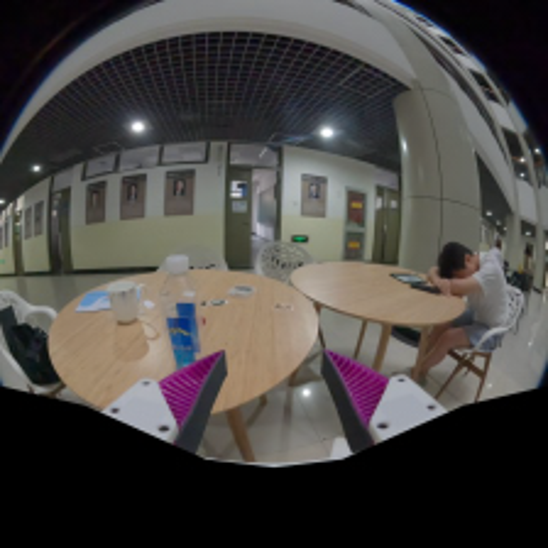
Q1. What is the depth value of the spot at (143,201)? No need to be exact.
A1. The spot at (143,201) sits about 324 cm away.

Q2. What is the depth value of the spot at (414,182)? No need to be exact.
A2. The spot at (414,182) sits about 145 cm away.

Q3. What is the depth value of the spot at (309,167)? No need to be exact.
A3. The spot at (309,167) sits about 423 cm away.

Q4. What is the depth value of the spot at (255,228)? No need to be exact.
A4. The spot at (255,228) sits about 434 cm away.

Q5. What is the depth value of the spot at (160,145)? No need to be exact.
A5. The spot at (160,145) sits about 311 cm away.

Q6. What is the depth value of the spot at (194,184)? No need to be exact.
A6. The spot at (194,184) sits about 358 cm away.

